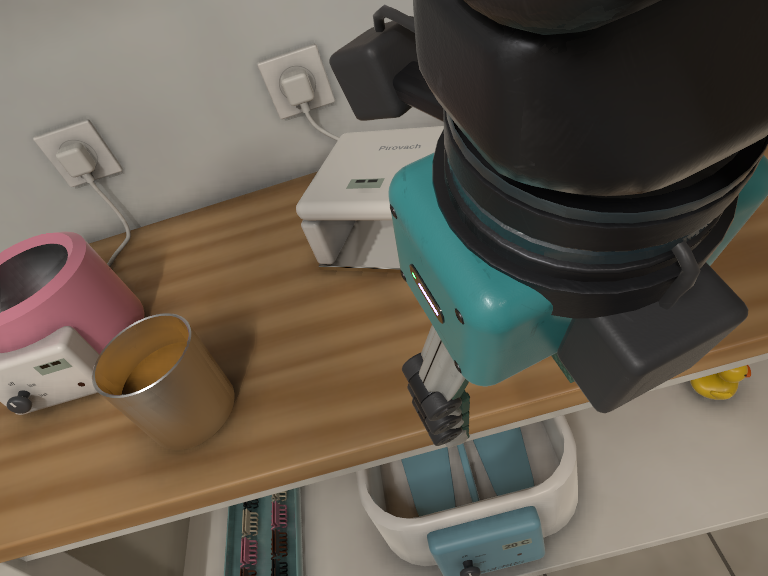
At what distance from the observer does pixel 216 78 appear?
75.2 cm

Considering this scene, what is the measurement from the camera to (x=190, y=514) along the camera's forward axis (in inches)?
23.32

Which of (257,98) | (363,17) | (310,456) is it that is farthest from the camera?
(257,98)

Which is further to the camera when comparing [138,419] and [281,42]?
[281,42]

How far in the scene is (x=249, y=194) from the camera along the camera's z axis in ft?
2.85

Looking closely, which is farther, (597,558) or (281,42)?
(597,558)

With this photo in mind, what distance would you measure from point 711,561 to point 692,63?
49.65 inches

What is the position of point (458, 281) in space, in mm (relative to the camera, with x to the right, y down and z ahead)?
(17, -1, 124)

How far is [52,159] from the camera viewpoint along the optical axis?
785 millimetres

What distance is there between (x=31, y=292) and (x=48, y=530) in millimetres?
313

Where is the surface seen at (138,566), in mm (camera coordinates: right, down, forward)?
(-400, 454, 900)

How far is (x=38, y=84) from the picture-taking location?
724mm

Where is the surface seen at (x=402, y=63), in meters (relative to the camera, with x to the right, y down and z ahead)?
(0.006, -0.069, 0.171)

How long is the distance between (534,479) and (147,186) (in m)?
0.76

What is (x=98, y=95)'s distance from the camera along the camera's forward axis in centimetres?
74.4

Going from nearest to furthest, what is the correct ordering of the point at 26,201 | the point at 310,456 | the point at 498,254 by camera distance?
the point at 498,254 < the point at 310,456 < the point at 26,201

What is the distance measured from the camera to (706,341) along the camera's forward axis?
0.12 meters

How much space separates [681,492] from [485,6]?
38.10 inches

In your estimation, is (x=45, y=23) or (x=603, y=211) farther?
(x=45, y=23)

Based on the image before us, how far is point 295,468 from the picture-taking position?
1.654ft

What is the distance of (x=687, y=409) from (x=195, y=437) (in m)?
0.81

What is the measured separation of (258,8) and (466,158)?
2.299 ft

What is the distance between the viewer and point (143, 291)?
757mm
